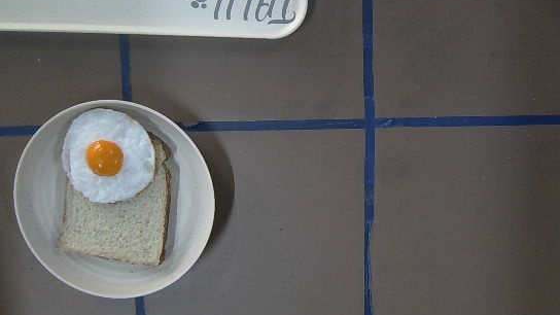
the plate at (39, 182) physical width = 19.6 cm
